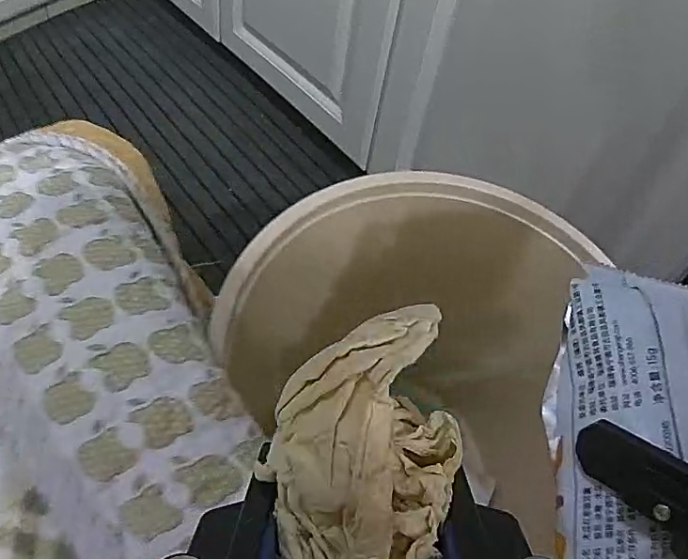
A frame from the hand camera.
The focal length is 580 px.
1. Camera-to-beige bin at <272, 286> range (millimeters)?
Along the camera's viewing axis, the beige bin at <272, 286> is 334 millimeters out.
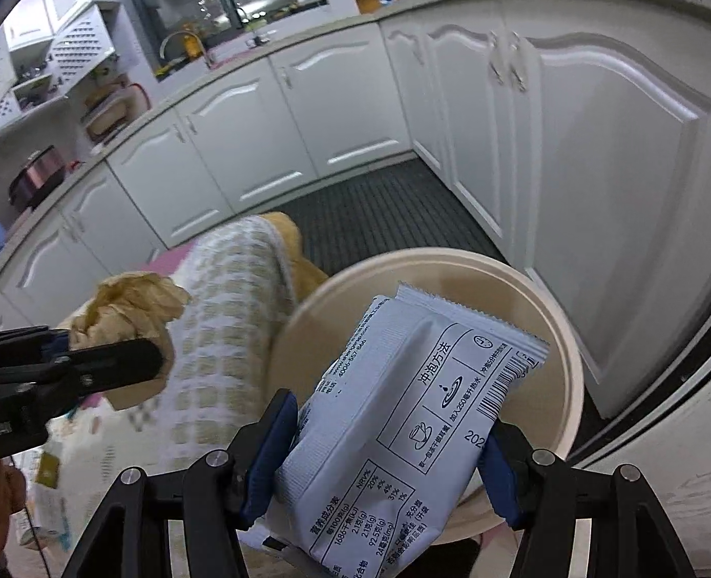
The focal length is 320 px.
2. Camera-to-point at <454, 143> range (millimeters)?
Along the camera's viewing axis, the point at <454, 143> is 855 millimeters out.
